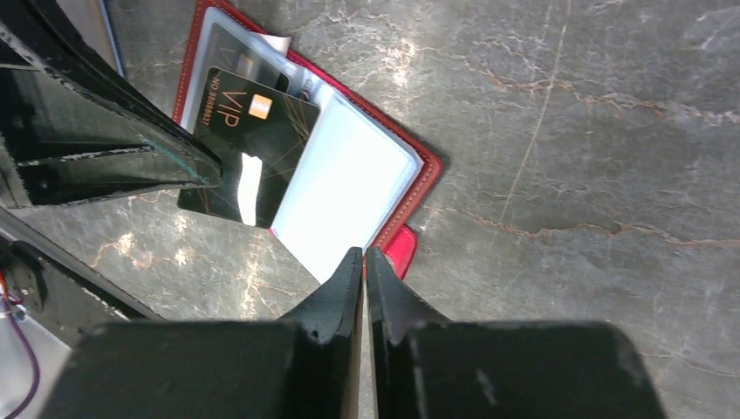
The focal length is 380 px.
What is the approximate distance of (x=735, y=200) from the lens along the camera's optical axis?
0.434ft

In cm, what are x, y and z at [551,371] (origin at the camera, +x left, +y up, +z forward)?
(-1.5, -1.3, 3.1)

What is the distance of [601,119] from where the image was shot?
141 millimetres

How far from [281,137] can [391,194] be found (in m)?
0.064

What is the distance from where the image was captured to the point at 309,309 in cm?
8.5

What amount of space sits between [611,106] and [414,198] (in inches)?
3.64

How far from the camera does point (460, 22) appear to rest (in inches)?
5.94

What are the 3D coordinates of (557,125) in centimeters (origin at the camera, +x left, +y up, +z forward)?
(-7.5, 3.4, 14.8)

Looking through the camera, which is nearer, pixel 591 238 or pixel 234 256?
pixel 591 238

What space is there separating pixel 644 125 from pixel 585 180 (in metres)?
0.027

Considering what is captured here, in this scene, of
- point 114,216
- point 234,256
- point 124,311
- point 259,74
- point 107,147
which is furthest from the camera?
point 124,311

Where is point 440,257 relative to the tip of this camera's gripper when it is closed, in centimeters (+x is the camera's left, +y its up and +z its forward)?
(-3.8, -0.7, 4.2)

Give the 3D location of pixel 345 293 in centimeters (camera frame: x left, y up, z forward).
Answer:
(0.6, -2.1, 9.6)

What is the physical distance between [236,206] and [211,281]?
0.099 metres

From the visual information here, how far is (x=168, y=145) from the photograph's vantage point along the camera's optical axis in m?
0.179

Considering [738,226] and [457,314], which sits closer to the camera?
[738,226]

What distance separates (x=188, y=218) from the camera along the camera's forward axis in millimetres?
271

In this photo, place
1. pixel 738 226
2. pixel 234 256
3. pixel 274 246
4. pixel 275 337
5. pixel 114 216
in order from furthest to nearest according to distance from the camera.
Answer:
pixel 114 216, pixel 234 256, pixel 274 246, pixel 738 226, pixel 275 337

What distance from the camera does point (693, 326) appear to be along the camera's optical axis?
15.2 centimetres

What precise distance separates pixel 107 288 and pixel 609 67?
43.7cm

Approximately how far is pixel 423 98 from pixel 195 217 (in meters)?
0.186

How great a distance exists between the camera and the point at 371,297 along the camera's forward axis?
3.72 inches

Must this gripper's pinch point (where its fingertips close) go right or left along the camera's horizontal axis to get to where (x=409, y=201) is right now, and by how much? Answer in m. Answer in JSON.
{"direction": "right", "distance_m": 0.023}

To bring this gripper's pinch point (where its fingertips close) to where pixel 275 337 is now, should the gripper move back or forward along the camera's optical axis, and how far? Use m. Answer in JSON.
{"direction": "back", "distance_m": 0.116}

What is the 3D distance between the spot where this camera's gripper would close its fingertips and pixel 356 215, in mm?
60

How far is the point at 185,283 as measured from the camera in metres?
0.302

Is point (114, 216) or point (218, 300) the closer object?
point (218, 300)
